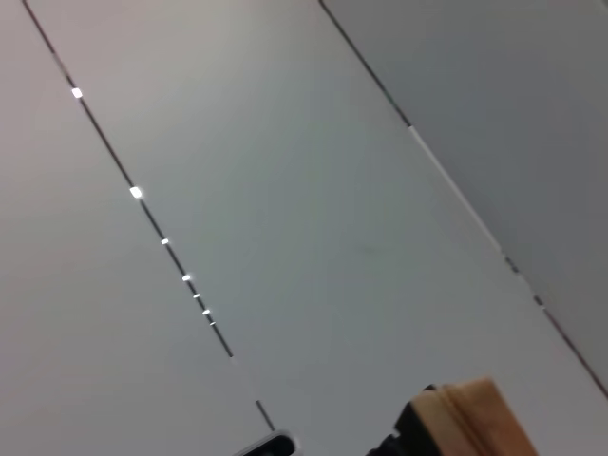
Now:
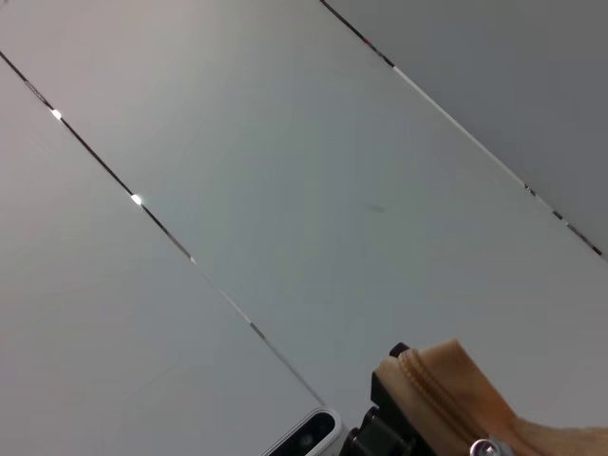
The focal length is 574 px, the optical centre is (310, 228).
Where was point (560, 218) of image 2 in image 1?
[540, 304]
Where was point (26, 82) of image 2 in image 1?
[53, 54]
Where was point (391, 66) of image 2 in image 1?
[408, 125]
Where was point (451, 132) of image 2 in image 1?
[452, 197]
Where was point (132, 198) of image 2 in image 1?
[131, 190]
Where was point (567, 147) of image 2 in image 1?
[560, 235]
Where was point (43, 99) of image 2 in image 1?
[66, 74]
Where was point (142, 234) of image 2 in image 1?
[132, 226]
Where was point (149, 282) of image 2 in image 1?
[127, 275]
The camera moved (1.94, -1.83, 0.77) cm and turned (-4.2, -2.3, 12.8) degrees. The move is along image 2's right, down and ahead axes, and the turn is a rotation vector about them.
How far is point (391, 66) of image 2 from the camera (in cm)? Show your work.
Match in image 1: (408, 125)
Lens distortion: small
Corrected for the turn = (408, 125) rotated by (4.2, 2.3, -12.8) degrees = (403, 58)
Parallax in x = 403 − 391 = 12 px
Pixels from centre = 403 − 310 = 93 px
Depth = (focal length × move right − pixels from centre × move ahead) ÷ parallax = (574 × 1.94 − 93 × 0.77) ÷ 12 = (1113.56 − 71.61) ÷ 12 = 1041.95 ÷ 12 = 86.8 cm
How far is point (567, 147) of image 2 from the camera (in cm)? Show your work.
Match in image 1: (560, 235)
Lens distortion: small
Corrected for the turn = (560, 235) rotated by (4.2, 2.3, -12.8) degrees = (580, 133)
Parallax in y = 133 − 147 = -14 px
Pixels from centre = 133 − 228 = -95 px
Depth = (focal length × move down − pixels from centre × move ahead) ÷ parallax = (574 × (-1.83) − (-95) × 0.77) ÷ (-14) = (-1050.42 − (-73.15)) ÷ (-14) = -977.27 ÷ (-14) = 69.8 cm
